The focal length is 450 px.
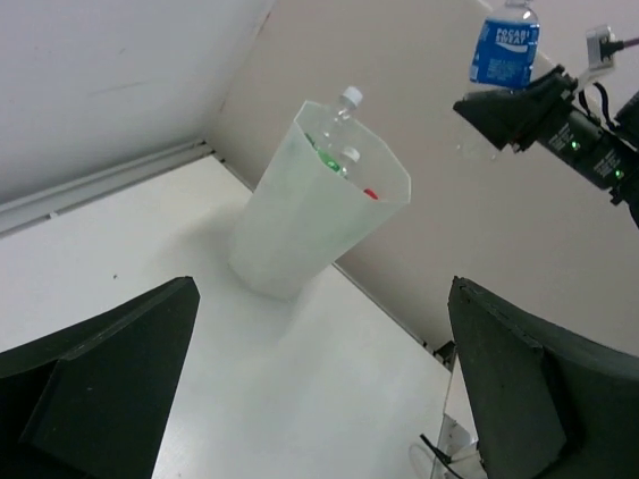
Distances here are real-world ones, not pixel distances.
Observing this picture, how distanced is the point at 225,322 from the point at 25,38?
442 mm

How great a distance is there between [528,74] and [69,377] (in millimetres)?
552

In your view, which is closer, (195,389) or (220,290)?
(195,389)

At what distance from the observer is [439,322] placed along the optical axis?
0.991m

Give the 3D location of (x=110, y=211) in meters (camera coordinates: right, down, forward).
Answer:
(-0.331, -0.044, 0.715)

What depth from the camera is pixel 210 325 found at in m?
0.678

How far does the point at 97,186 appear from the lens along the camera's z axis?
2.448 ft

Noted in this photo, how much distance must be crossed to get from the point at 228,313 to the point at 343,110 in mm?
373

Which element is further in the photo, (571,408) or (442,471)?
(442,471)

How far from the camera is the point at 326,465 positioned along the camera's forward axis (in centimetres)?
63.1

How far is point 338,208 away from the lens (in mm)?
623

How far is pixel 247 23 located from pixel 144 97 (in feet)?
0.830

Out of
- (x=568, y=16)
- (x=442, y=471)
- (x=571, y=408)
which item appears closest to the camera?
(x=571, y=408)

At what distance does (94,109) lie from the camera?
2.198ft

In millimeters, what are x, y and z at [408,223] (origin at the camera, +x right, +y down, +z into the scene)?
(187, -35, 929)

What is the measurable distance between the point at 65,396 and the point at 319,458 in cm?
61.9

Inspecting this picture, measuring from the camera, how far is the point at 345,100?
698 millimetres

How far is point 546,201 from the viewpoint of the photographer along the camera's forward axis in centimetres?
79.3

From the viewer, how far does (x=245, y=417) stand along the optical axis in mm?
611

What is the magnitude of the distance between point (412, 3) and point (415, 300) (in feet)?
1.962

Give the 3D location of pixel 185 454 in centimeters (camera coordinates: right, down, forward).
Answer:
(-15.9, 25.5, 53.6)

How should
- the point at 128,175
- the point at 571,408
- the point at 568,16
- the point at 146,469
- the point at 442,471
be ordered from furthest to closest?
the point at 568,16 → the point at 128,175 → the point at 442,471 → the point at 146,469 → the point at 571,408

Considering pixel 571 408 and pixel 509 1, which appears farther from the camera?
pixel 509 1
